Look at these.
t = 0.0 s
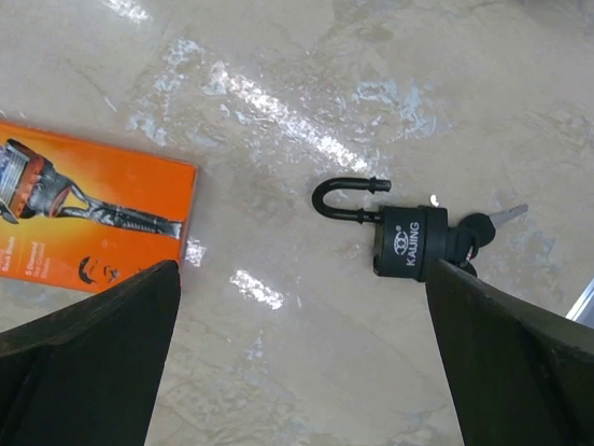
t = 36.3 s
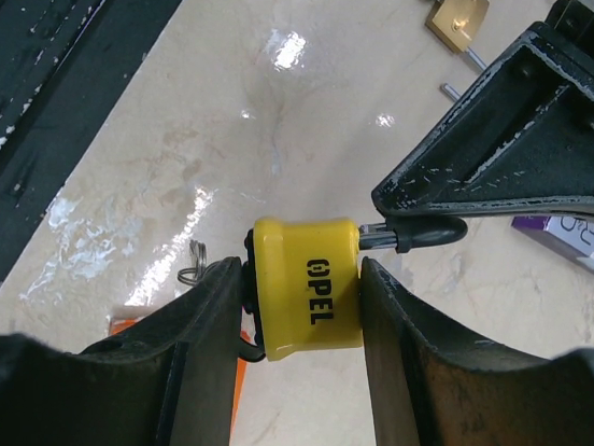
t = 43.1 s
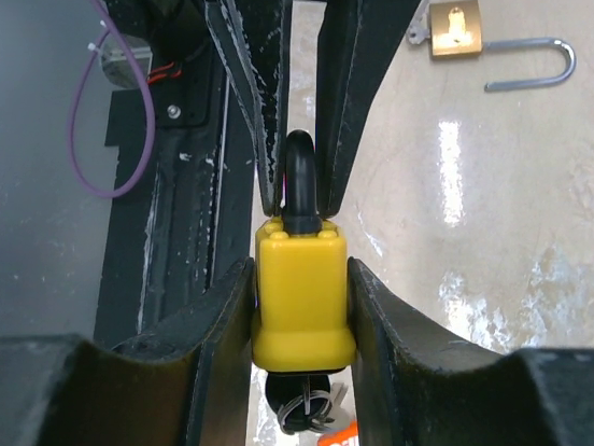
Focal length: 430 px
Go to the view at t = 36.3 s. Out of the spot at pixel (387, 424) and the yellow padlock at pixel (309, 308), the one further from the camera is the yellow padlock at pixel (309, 308).
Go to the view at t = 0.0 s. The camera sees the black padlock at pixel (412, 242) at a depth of 0.303 meters.
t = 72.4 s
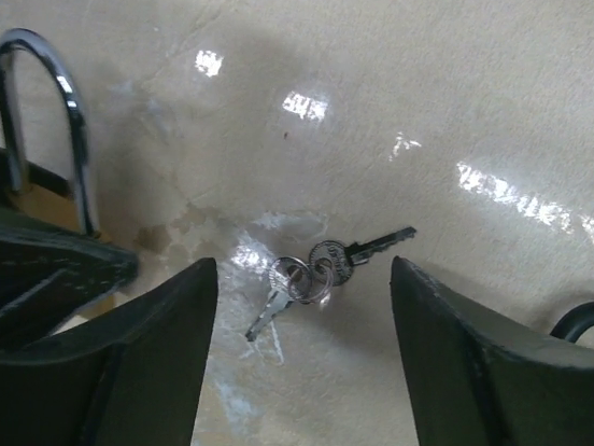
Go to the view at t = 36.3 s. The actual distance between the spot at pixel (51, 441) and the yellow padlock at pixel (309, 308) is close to 0.102 meters.
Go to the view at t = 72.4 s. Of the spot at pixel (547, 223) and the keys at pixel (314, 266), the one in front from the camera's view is the spot at pixel (547, 223).
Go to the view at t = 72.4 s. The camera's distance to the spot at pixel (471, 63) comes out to 0.153 meters.
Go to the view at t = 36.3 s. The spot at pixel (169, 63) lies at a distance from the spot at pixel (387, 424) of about 0.280 meters.
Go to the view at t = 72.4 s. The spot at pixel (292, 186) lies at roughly 0.176 meters from the camera.
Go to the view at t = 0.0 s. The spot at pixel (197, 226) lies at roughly 0.311 meters from the camera.
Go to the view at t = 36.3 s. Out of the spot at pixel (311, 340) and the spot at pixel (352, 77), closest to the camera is the spot at pixel (311, 340).
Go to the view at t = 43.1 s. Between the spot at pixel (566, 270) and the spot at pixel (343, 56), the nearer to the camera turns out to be the spot at pixel (343, 56).
